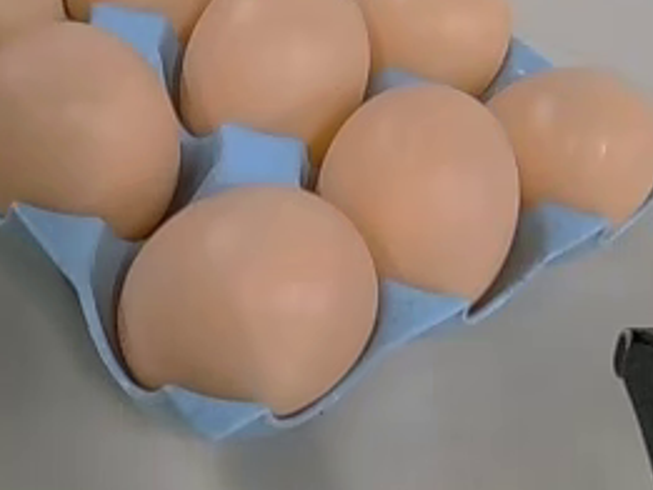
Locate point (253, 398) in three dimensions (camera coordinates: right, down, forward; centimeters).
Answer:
(-1.0, 2.0, 12.9)

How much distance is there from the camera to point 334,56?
0.565 ft

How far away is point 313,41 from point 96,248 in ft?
0.186

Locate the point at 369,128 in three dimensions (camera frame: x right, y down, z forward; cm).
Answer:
(0.6, -1.9, 16.0)

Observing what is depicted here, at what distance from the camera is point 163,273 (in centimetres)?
13.4

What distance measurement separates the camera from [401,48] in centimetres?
18.8

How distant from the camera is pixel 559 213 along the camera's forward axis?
0.167m

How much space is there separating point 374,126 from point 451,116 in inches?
0.48

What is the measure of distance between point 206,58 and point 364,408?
0.065 metres

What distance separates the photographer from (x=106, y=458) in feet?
0.474

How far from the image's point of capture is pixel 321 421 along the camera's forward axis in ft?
0.521

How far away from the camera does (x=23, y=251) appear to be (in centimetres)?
17.1

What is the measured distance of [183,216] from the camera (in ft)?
0.457

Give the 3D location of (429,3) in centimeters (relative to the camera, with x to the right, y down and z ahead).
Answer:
(1.9, -4.5, 18.9)

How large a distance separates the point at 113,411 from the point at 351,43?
75mm

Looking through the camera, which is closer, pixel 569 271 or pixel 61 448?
pixel 61 448

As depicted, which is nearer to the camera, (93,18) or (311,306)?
(311,306)

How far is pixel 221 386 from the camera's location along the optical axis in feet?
0.422

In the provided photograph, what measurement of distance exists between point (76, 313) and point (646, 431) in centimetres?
9.6

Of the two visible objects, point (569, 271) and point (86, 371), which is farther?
point (569, 271)

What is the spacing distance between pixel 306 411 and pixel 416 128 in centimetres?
4.9
